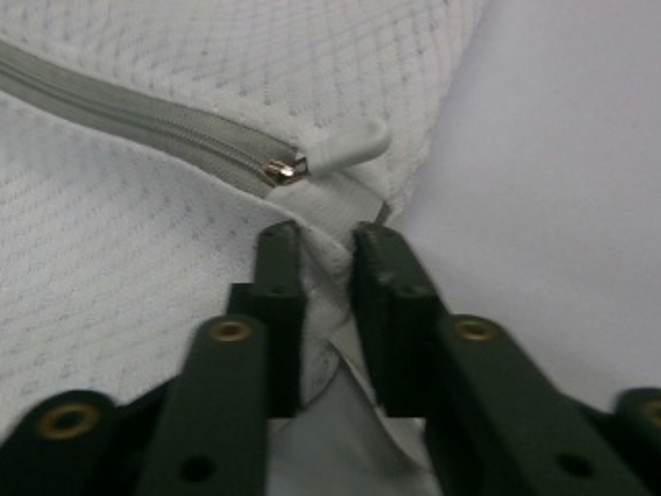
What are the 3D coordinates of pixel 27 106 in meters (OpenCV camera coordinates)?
(-0.084, -0.039, 0.119)

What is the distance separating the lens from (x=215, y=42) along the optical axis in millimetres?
141

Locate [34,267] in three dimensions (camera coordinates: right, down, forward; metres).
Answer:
(-0.073, 0.005, 0.106)

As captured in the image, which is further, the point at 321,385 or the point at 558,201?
the point at 558,201

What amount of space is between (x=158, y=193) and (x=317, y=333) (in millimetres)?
52

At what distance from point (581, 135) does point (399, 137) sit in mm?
60

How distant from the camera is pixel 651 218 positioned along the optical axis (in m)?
0.124

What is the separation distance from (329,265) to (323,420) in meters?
0.032

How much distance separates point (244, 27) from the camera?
151mm

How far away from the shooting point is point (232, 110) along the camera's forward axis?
0.115m

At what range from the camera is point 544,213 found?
4.89 inches

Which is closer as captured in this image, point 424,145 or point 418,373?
point 418,373

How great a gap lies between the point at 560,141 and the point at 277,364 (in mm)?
112

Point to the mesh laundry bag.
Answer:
(52, 271)

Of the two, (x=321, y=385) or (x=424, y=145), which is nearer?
(x=321, y=385)

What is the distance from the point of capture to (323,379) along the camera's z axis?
89mm

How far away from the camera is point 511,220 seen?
4.84 inches

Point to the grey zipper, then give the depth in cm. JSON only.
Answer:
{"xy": [100, 108], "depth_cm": 11.6}

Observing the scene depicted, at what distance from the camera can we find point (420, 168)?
123 millimetres

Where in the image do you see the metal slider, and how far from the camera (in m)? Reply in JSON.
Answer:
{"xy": [286, 170], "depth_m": 0.103}
